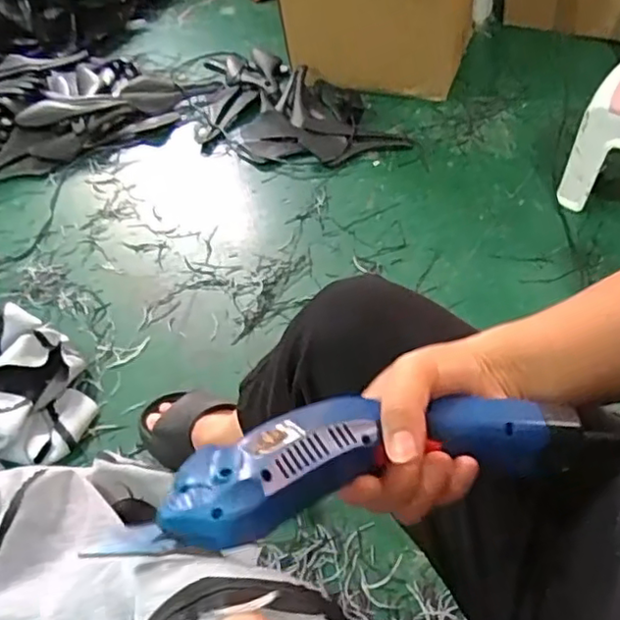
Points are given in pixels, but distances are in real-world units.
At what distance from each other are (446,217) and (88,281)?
65.4cm

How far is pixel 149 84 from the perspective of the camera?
145.0 cm

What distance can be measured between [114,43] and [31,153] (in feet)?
1.571

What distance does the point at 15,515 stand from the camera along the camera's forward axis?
73.1 centimetres

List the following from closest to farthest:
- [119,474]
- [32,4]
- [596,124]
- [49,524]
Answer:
[49,524]
[119,474]
[596,124]
[32,4]

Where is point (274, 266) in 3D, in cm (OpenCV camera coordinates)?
(-6.1, -7.5, 111.3)

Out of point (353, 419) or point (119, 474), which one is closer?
point (353, 419)

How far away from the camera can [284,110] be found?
1.372 meters

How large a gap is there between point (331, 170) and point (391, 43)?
12.11 inches

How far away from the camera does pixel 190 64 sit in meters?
1.545

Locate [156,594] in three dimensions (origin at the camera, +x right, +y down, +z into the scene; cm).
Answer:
(-6.1, 11.3, 24.7)

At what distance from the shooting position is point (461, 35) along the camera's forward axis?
132.5 cm

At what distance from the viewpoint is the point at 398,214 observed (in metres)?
1.161

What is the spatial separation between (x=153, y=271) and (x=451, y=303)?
53.3 cm

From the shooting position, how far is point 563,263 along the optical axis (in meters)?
1.023

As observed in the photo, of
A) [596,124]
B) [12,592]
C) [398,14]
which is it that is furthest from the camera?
[398,14]

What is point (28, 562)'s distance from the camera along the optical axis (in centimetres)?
71.0

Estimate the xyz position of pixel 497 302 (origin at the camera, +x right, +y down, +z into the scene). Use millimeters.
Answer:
(307, -12, 994)

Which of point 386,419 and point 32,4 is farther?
point 32,4

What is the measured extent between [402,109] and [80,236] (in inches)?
27.84

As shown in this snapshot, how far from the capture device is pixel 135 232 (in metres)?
1.219

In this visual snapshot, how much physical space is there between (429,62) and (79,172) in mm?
768

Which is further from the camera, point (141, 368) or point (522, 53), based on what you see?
point (522, 53)
